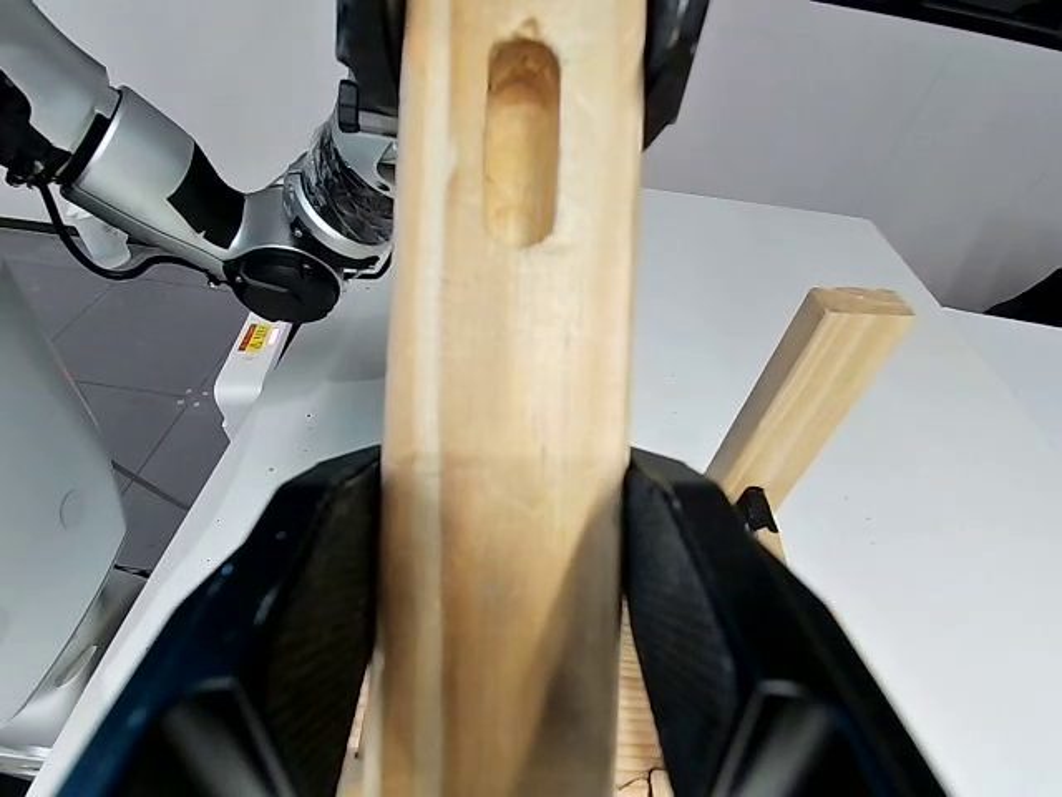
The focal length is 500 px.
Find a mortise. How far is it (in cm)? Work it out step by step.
Position in the image: (523, 90)
Edge pixels: (518, 248), (523, 39)
Apparent span = sqrt((523 - 518)^2 + (248 - 39)^2) = 209 px
Actual span: about 3.3 cm
Distance = focal length * actual span / apparent span = 500 * 3.3 / 209 = 7.9 cm
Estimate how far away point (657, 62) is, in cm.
8.2
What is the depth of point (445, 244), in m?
0.081
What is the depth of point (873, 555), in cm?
39.6
